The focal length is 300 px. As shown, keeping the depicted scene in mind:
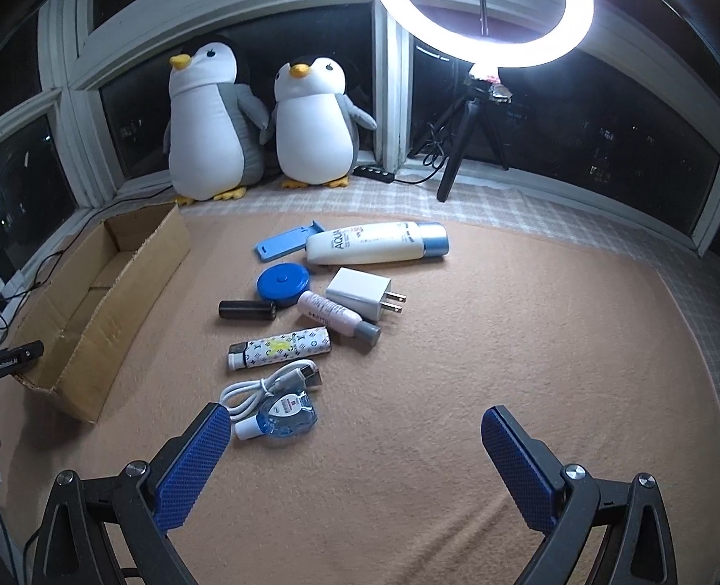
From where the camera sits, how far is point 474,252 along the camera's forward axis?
31.6 cm

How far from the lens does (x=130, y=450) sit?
15.6 cm

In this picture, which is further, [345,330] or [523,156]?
[523,156]

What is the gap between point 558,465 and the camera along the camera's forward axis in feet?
0.201

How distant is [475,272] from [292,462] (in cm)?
24.4

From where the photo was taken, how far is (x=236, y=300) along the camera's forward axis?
24.7 cm

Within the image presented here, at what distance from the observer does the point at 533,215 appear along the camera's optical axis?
0.396 metres

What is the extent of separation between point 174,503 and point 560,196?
64.6cm

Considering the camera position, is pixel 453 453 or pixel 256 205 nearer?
pixel 453 453

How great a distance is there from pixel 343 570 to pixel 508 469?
123mm

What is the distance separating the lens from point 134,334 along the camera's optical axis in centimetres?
23.1

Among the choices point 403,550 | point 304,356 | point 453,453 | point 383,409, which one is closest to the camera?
point 403,550

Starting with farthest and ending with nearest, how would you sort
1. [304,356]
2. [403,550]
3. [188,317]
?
[188,317]
[304,356]
[403,550]

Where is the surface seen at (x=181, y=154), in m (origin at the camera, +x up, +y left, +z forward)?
(0.228, 0.280, 0.377)

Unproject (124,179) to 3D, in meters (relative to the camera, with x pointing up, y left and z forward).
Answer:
(0.312, 0.603, 0.551)

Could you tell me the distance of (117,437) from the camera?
0.529 feet

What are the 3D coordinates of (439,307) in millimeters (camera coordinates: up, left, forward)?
(-13, -70, 258)

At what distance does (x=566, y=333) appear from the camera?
23.4cm

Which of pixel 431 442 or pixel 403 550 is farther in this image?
pixel 431 442

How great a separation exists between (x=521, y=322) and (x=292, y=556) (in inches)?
10.22

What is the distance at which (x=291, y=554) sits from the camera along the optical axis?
4.72 inches

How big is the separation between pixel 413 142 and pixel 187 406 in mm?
493

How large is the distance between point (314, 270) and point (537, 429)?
24.5 cm
